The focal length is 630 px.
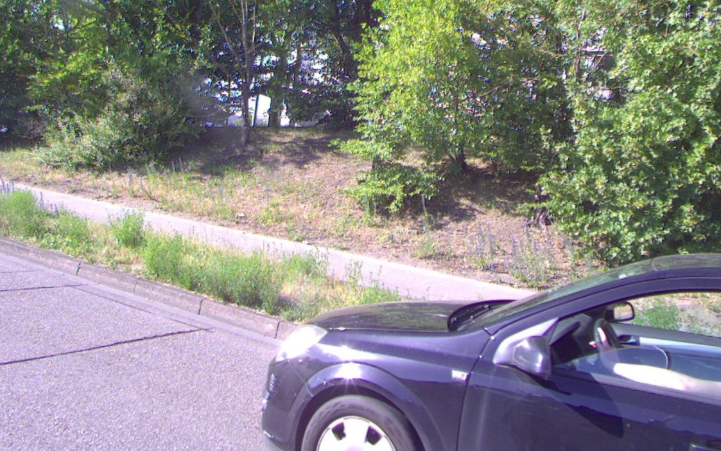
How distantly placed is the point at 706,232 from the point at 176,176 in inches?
431

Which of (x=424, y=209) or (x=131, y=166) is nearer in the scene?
(x=424, y=209)

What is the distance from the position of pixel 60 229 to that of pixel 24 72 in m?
12.8

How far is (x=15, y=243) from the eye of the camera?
838 cm

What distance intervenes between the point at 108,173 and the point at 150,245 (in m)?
8.14

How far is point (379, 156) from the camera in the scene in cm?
1243

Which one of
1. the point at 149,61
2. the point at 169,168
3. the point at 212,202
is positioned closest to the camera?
the point at 212,202

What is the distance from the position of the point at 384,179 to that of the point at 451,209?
4.80 ft

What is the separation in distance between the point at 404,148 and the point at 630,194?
5198 millimetres

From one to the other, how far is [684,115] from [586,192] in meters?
1.73

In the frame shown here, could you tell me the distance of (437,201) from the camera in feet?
40.8

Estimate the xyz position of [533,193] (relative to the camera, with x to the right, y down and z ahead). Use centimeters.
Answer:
(332, -60, 1221)

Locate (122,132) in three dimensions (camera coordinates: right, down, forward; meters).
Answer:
(-6.06, -2.28, 15.94)

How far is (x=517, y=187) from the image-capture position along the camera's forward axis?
12585mm

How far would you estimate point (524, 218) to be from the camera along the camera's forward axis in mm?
11358

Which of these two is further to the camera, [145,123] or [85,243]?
[145,123]

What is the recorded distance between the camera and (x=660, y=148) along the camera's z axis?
28.2ft

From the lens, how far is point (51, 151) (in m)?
16.2

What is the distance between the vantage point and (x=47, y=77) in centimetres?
1627

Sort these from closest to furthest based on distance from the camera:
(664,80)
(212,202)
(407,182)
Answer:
(664,80) → (407,182) → (212,202)

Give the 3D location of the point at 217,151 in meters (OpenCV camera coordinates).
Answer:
(-3.73, -1.85, 16.39)

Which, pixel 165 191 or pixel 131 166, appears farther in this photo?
pixel 131 166

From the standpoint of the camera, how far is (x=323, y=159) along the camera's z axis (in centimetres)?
1520
